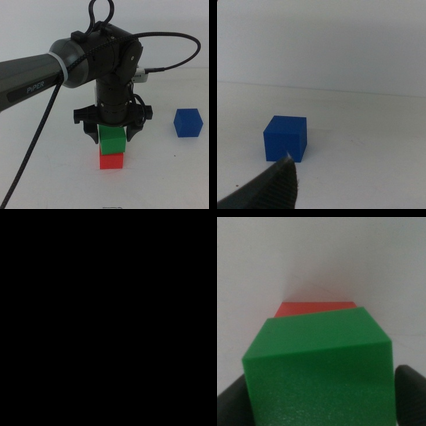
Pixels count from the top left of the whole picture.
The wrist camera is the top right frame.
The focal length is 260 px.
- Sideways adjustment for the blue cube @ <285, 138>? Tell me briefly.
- Best guess: 116 millimeters to the left.
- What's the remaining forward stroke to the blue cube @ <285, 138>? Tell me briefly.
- Roughly 230 millimeters ahead of the tips.
